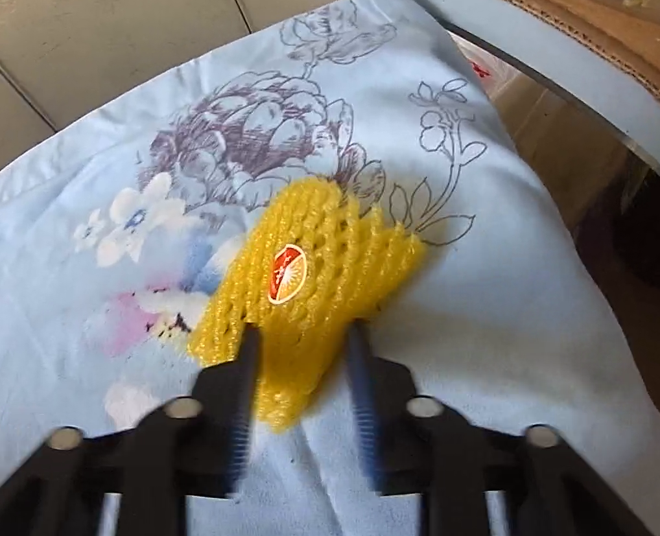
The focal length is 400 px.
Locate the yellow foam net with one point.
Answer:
(301,283)

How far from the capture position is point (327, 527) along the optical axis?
10.8 cm

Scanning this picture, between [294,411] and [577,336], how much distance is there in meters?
0.093

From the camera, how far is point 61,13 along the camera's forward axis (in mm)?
407

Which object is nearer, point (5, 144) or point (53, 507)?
point (53, 507)

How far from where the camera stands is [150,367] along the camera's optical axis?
14.4cm

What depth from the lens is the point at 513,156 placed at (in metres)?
0.136

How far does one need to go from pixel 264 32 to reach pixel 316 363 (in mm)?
180

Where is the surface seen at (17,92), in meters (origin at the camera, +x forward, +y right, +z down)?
(0.449, -0.502, -0.273)

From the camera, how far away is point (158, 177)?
0.182 meters

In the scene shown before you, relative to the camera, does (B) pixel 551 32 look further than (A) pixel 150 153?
No

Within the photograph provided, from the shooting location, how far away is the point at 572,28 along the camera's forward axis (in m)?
0.128

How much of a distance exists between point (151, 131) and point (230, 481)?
0.181 m

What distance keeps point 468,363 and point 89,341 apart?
0.155 meters

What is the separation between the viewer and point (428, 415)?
0.078m

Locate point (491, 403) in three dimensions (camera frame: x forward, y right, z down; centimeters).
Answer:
(11.2, 5.0, 4.3)

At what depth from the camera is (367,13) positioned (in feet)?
0.604

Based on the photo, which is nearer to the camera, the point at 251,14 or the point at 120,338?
the point at 120,338
